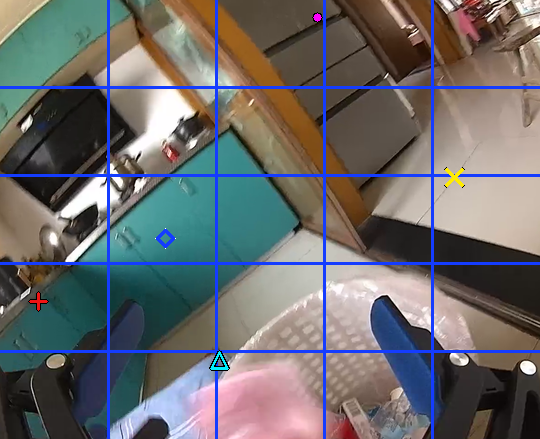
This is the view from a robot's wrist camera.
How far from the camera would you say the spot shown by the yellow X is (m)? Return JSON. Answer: {"estimate_m": 1.132}
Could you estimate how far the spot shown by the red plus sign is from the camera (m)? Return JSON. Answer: {"estimate_m": 0.931}
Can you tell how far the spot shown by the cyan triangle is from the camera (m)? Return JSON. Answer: {"estimate_m": 0.417}
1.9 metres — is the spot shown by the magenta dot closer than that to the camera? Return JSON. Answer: {"estimate": true}
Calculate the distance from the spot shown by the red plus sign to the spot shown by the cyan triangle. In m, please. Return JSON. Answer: {"estimate_m": 1.108}
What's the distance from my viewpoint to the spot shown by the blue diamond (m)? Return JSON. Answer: {"estimate_m": 1.514}
